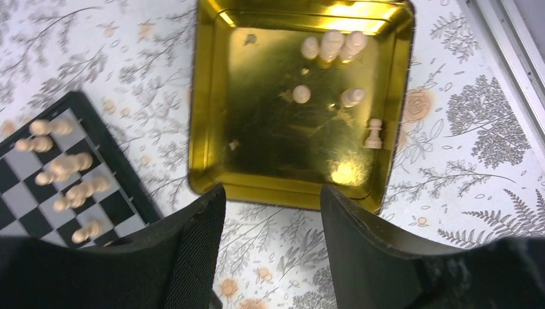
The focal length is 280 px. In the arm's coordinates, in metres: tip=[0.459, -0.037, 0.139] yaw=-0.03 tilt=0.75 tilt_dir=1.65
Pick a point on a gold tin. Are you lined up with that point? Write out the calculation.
Gold tin: at (275, 147)
Spot straight below the gripper: (288, 159)
Offset right in the picture ≈ -0.013 m
Offset up in the picture ≈ 0.012 m
Picture right, in the arm's axes = (cos(yaw), sin(yaw)) = (cos(-0.03), sin(-0.03)) = (1.000, -0.030)
Picture up, in the arm's axes = (-sin(yaw), cos(yaw)) = (0.030, 1.000)
Move = offset right × picture right + offset up × picture up = -0.013 × (1.000, -0.030) + 0.012 × (0.030, 1.000) = (-0.013, 0.012) m
New position = tip + move = (0.459, -0.037) + (-0.013, 0.012) = (0.446, -0.025) m
Length of the move = √((-0.013)² + 0.012²) = 0.018 m
Lined up (within 0.02 m)? 0.018 < 0.02, so yes
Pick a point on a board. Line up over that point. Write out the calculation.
Board: at (119, 207)
Spot straight below the gripper: (288, 159)
Offset right in the picture ≈ -0.178 m
Offset up in the picture ≈ -0.051 m
Picture right, in the arm's axes = (cos(yaw), sin(yaw)) = (cos(-0.03), sin(-0.03)) = (1.000, -0.030)
Picture up, in the arm's axes = (-sin(yaw), cos(yaw)) = (0.030, 1.000)
Move = offset right × picture right + offset up × picture up = -0.178 × (1.000, -0.030) + (-0.051) × (0.030, 1.000) = (-0.180, -0.046) m
New position = tip + move = (0.459, -0.037) + (-0.180, -0.046) = (0.279, -0.083) m
Length of the move = √((-0.180)² + (-0.046)²) = 0.186 m
Already lined up (within 0.02 m)? 0.186 ≥ 0.02, so no
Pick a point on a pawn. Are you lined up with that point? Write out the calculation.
Pawn: at (373, 141)
Spot straight below the gripper: (288, 159)
Offset right in the picture ≈ 0.078 m
Offset up in the picture ≈ 0.018 m
Picture right, in the arm's axes = (cos(yaw), sin(yaw)) = (cos(-0.03), sin(-0.03)) = (1.000, -0.030)
Picture up, in the arm's axes = (-sin(yaw), cos(yaw)) = (0.030, 1.000)
Move = offset right × picture right + offset up × picture up = 0.078 × (1.000, -0.030) + 0.018 × (0.030, 1.000) = (0.079, 0.016) m
New position = tip + move = (0.459, -0.037) + (0.079, 0.016) = (0.538, -0.021) m
Length of the move = √(0.079² + 0.016²) = 0.081 m
Lined up (within 0.02 m)? 0.081 ≥ 0.02, so no
